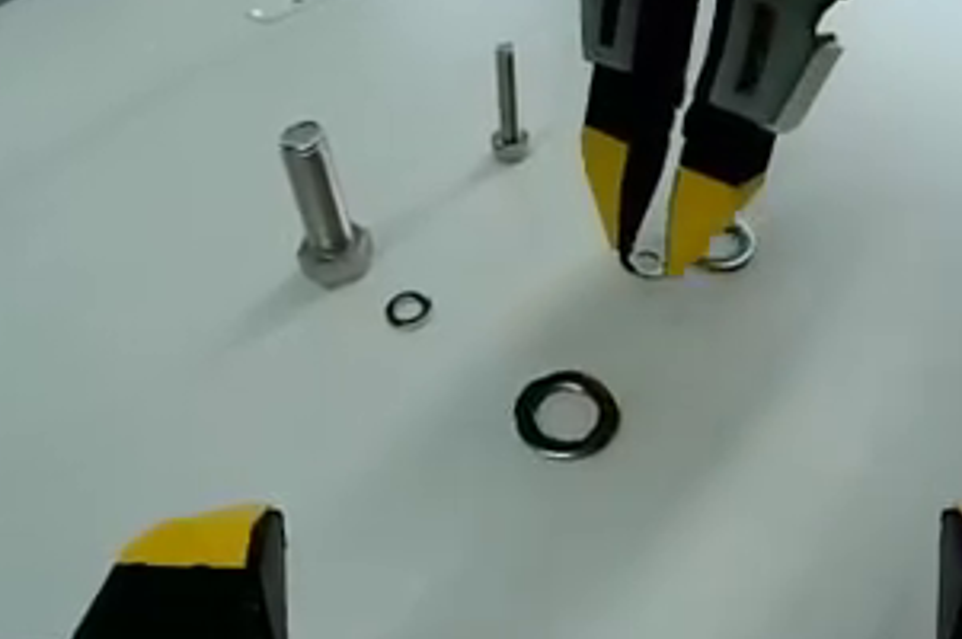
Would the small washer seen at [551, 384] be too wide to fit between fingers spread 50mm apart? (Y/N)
N.
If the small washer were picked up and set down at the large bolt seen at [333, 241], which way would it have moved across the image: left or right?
Left.
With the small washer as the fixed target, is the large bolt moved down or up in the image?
Down.
